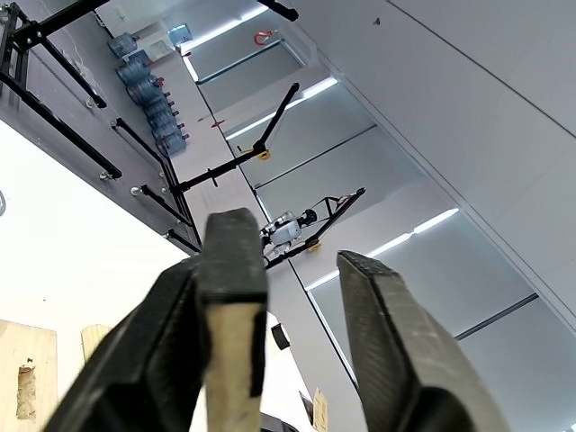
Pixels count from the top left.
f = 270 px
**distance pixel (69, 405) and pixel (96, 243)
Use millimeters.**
403

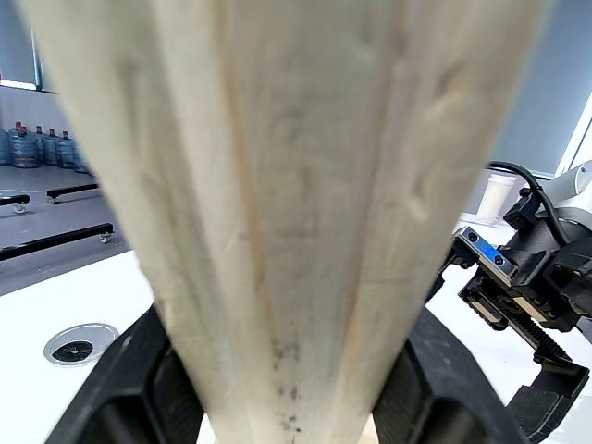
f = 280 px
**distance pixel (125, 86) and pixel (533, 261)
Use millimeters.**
222

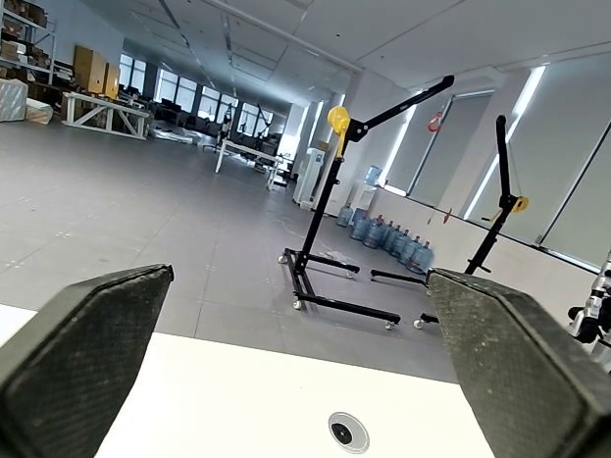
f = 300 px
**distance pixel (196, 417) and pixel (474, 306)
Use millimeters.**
361

